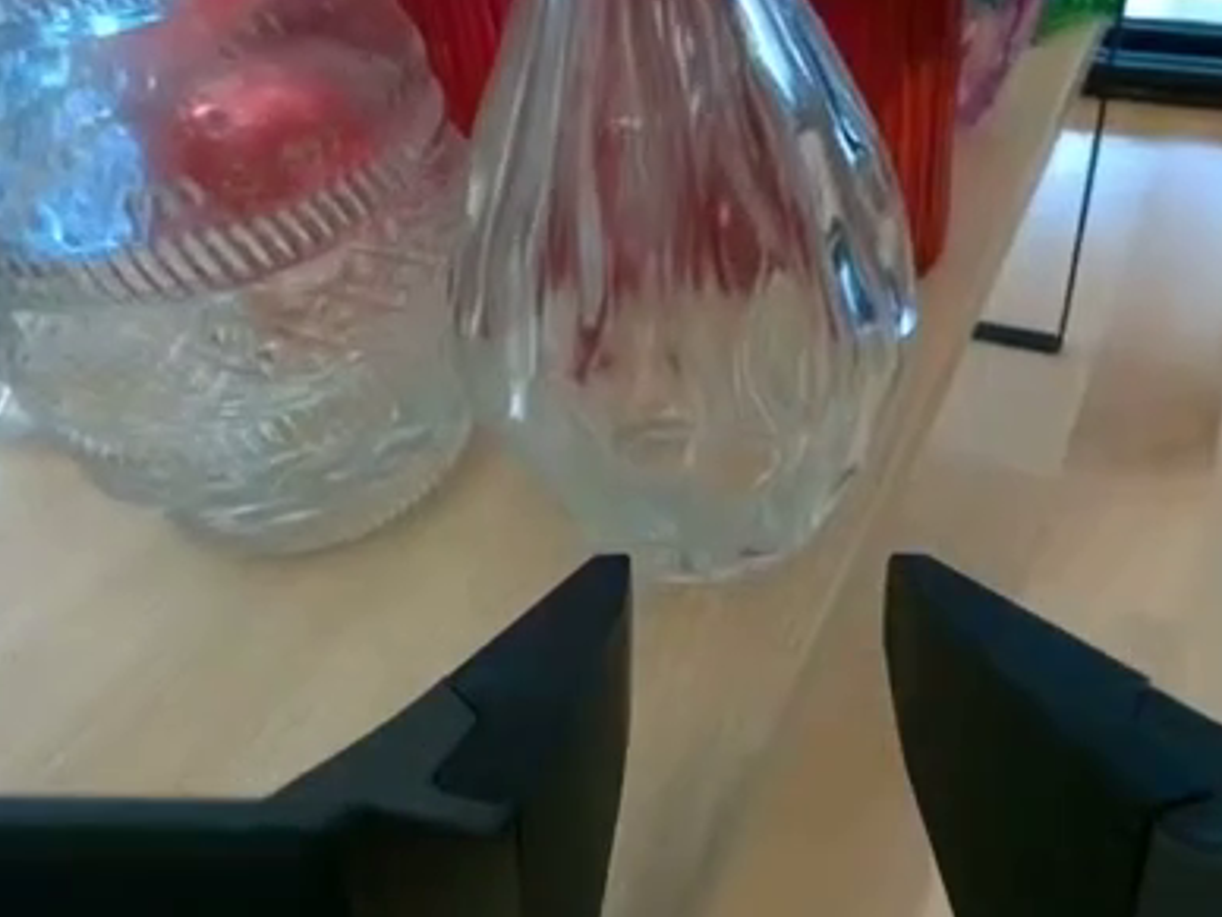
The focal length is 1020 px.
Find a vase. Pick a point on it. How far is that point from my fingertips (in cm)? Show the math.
Where the fingertips would meet: pixel (755, 595), depth ≈ 11.0 cm
Vase: pixel (685, 266), depth ≈ 11.9 cm
Forward = object depth − fingertip depth = 11.9 − 11.0 = 0.9 cm
Right of the fingertips ≈ -0.7 cm
Down from the fingertips ≈ -3.6 cm
Total distance = √(forward² + right² + down²) = √(0.9² + (-0.7)² + (-3.6)²) = 3.8 cm
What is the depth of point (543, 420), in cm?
13.0
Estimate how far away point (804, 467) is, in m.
0.13
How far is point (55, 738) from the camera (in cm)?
13.8
